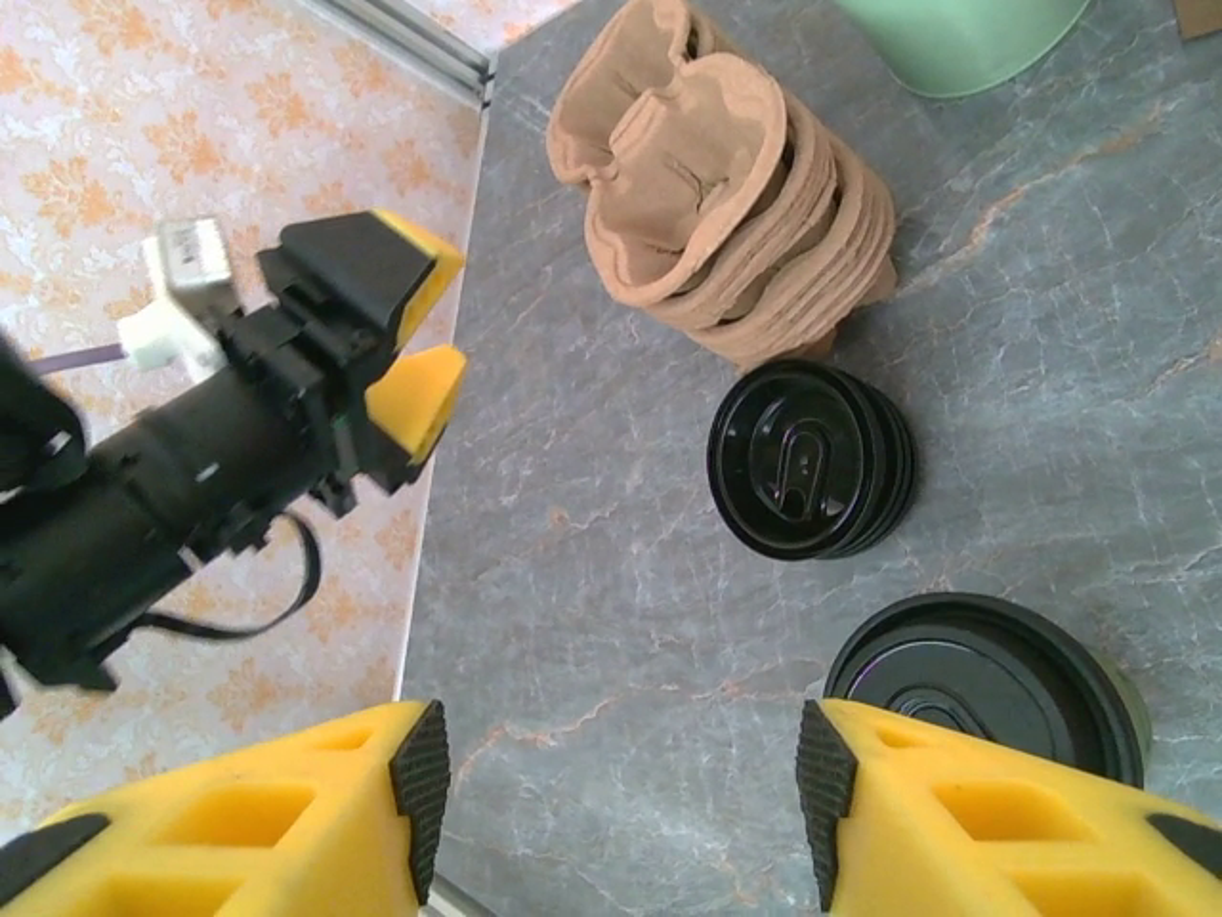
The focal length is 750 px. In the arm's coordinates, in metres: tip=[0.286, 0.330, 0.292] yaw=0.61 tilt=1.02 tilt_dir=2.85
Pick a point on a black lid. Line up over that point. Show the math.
Black lid: pixel (982, 667)
Spot straight below the gripper: (1031, 696)
Error right in the image ≈ -0.011 m
Error up in the image ≈ 0.008 m
Image right, in the arm's axes = (cos(yaw), sin(yaw)) = (cos(0.61), sin(0.61)) = (0.820, 0.573)
Image up, in the arm's axes = (-sin(yaw), cos(yaw)) = (-0.573, 0.820)
Move = error right × image right + error up × image up = -0.011 × (0.820, 0.573) + 0.008 × (-0.573, 0.820) = (-0.014, 0.000) m
Goal = tip + move = (0.286, 0.330) + (-0.014, 0.000) = (0.272, 0.330) m
Length of the move = √((-0.014)² + 0.000²) = 0.014 m
Lined up to begin with (within 0.02 m)? 0.014 < 0.02, so yes
